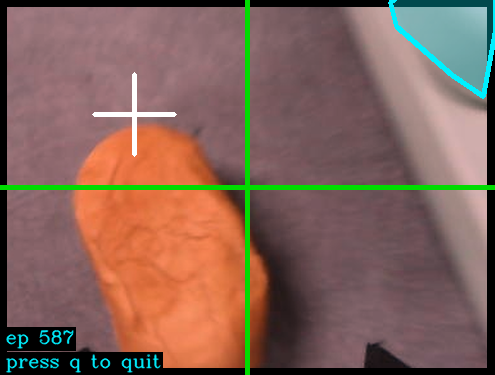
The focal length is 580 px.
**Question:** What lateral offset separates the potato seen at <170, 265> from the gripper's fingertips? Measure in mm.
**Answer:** 18 millimetres to the left or so.

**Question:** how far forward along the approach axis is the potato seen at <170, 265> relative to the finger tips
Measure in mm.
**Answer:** Roughly 46 millimetres.

